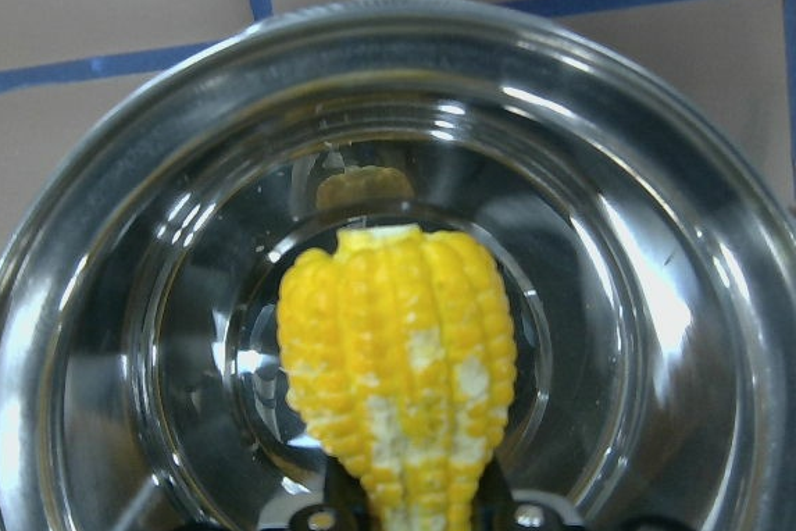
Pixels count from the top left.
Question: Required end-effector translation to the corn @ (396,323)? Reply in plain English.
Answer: It needs 0.3 cm left, 4.0 cm up and 1.5 cm back.

